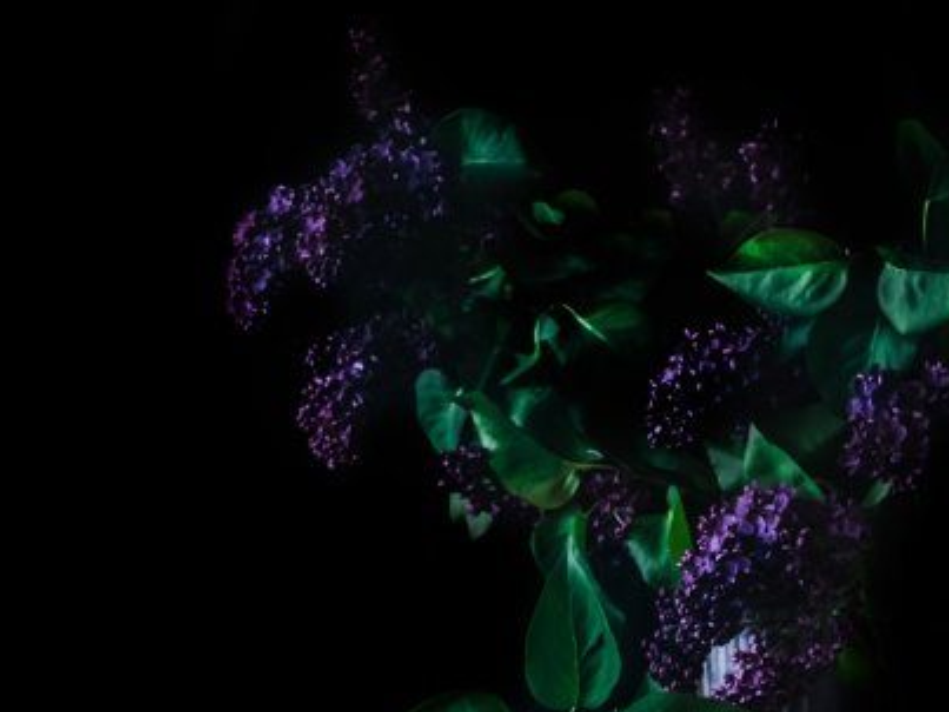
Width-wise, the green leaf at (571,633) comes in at 0.04 m.
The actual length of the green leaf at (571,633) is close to 0.10 m.
